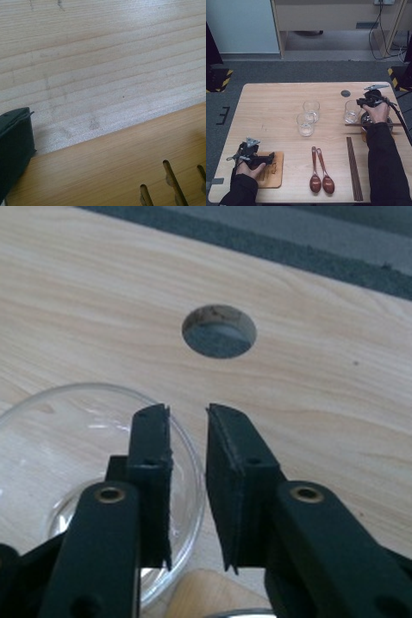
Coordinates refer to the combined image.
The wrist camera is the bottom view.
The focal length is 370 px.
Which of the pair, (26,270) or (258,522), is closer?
(258,522)

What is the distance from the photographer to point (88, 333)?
244mm

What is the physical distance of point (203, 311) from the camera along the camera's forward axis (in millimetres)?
266

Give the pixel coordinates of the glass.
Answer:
(50, 455)

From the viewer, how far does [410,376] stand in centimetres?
24.8

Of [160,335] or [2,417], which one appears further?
[160,335]

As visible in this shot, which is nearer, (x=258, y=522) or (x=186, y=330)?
(x=258, y=522)

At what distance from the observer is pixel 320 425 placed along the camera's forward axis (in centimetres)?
22.3

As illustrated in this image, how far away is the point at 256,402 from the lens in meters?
0.228

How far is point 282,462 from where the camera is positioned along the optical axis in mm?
208

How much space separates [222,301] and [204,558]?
0.575 feet

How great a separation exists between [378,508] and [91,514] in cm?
17.5

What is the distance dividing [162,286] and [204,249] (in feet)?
0.178

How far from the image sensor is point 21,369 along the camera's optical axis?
8.81 inches

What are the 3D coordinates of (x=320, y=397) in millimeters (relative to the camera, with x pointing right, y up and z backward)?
(67, 9, -234)

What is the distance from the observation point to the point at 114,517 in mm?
63

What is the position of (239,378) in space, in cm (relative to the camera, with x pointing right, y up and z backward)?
(2.0, 2.1, -23.6)
